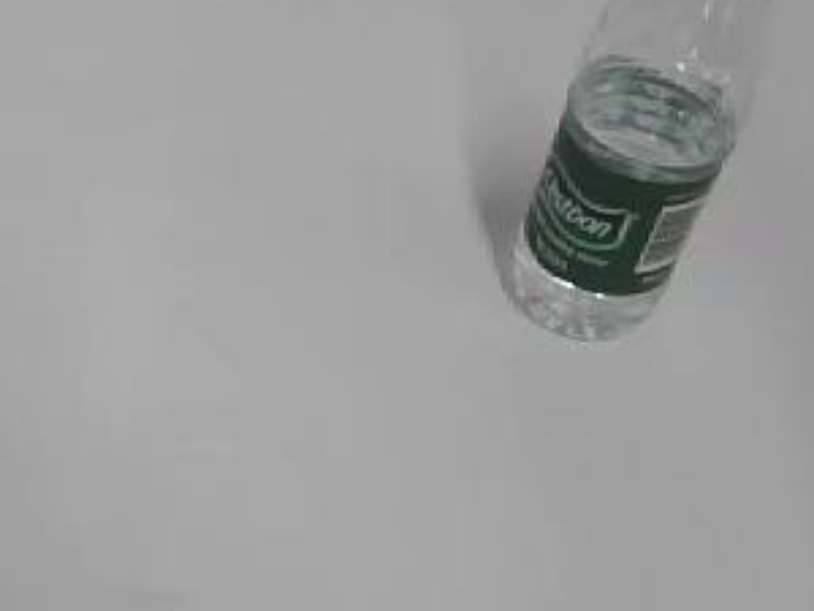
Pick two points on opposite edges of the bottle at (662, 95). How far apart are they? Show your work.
Real size ≈ 5.4 cm
Opposite edges: (584, 59), (737, 129)
Apparent size = √((737 - 584)² + (129 - 59)²) = 168 px
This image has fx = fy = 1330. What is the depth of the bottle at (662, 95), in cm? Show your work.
Depth = focal length × real size / apparent size = 1330 × 5.4 / 168 = 42.8 cm
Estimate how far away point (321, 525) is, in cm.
42.2
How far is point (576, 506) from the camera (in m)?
0.442
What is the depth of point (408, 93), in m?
0.576
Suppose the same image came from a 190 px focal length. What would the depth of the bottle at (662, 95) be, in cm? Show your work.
Depth = focal length × real size / apparent size = 190 × 5.4 / 168 = 6.1 cm
